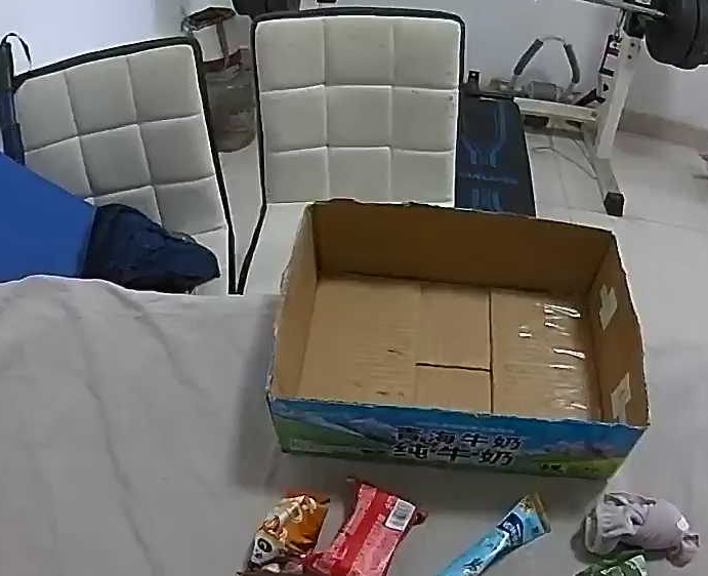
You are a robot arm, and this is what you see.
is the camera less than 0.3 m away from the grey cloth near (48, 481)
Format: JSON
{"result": false}
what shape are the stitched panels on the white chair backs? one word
square
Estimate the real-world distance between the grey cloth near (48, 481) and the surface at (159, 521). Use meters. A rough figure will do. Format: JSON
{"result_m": 0.12}
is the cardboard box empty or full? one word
empty
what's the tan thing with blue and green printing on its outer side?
a cardboard milk box
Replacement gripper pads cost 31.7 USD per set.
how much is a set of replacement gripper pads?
A set of replacement gripper pads costs 31.7 USD.
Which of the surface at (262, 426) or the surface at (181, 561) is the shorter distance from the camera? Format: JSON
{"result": "surface at (181, 561)"}
